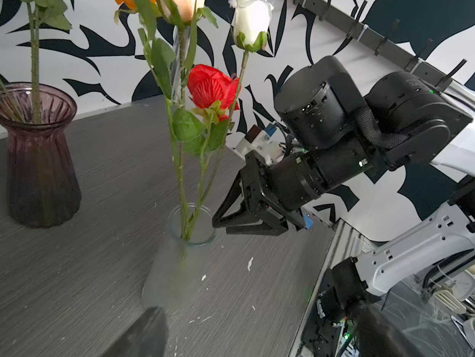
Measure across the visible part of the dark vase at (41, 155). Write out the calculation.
True span ≈ 22.7 cm
Opposite edges: (24, 82), (58, 224)
Span in the image = √((58 − 24)² + (224 − 82)²) = 146 px
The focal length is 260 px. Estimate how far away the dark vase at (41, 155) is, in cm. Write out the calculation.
Depth = focal length × true span / span in the image = 260 × 22.7 / 146 = 40.4 cm
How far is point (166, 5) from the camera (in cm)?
22.0
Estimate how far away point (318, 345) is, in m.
0.504
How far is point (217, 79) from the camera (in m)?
0.348
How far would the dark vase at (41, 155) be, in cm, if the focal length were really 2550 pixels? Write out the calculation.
Depth = focal length × true span / span in the image = 2550 × 22.7 / 146 = 396.5 cm
